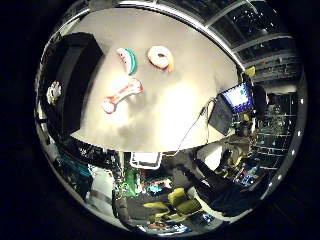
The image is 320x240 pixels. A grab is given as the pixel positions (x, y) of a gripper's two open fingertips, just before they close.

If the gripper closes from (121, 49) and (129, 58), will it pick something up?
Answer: No

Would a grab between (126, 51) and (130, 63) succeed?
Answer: No

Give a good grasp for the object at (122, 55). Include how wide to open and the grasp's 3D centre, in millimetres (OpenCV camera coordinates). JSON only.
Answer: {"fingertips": [[120, 61], [136, 54]], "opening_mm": 78, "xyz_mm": [-183, -187, 279]}

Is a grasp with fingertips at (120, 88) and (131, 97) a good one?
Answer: Yes

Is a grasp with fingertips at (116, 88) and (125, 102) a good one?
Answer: Yes

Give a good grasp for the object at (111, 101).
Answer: [[117, 90], [124, 100]]

